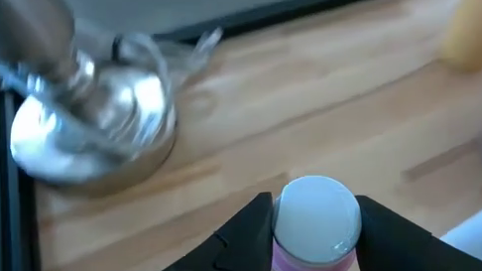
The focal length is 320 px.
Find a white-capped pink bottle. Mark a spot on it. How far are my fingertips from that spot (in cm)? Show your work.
Where the fingertips would meet: at (313, 208), depth: about 11.0 cm
White-capped pink bottle: at (311, 235), depth: about 9.0 cm
Forward = object depth - fingertip depth = 9.0 - 11.0 = -2.0 cm
Right of the fingertips: about -0.2 cm
Down from the fingertips: about 0.4 cm
Straight-line distance = sqrt(forward^2 + right^2 + down^2) = sqrt((-2.0)^2 + (-0.2)^2 + 0.4^2) = 2.0 cm
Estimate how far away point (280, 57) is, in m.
0.365
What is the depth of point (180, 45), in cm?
35.0
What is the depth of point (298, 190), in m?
0.097
